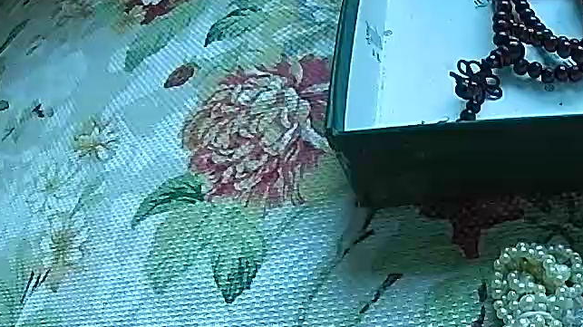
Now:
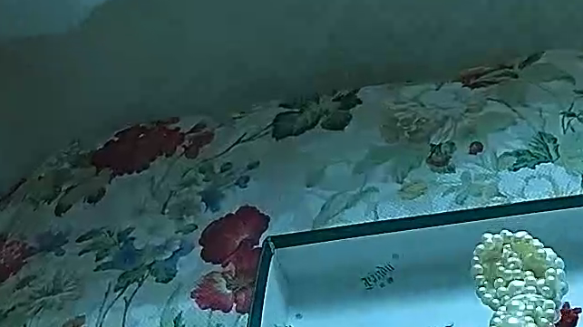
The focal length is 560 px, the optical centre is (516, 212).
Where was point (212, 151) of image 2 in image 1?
out of view
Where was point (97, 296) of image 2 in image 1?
out of view
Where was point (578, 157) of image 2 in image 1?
out of view
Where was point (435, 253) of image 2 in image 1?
out of view
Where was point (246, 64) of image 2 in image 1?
out of view
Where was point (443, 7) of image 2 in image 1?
out of view
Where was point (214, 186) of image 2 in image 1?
out of view
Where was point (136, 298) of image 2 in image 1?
out of view
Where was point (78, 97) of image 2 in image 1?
out of view
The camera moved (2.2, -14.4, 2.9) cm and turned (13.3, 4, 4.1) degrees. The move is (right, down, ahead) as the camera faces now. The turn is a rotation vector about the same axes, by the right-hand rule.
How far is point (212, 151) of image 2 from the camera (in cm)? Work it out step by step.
In image 1: out of view, so can't triangulate
Depth ~ 37.4 cm
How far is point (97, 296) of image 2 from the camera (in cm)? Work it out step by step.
In image 1: out of view, so can't triangulate
Depth ~ 26.1 cm
